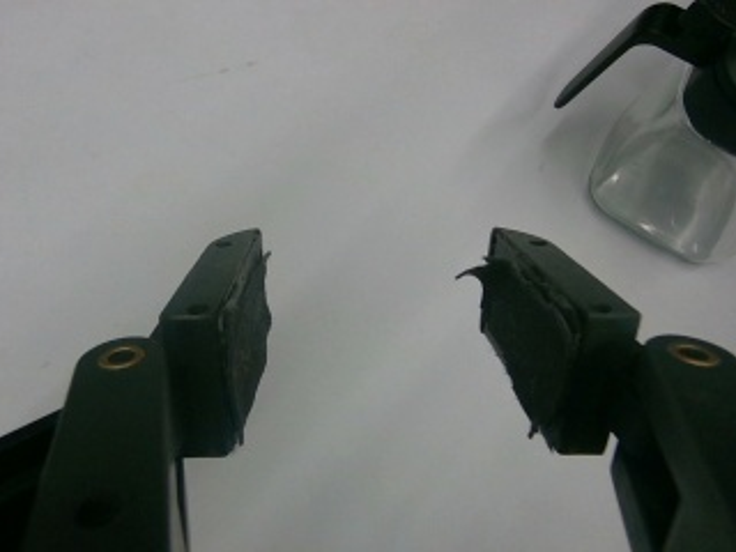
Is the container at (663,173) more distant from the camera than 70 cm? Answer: No.
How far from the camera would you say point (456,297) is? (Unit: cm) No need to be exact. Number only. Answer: 23
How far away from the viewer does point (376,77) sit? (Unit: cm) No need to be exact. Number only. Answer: 26
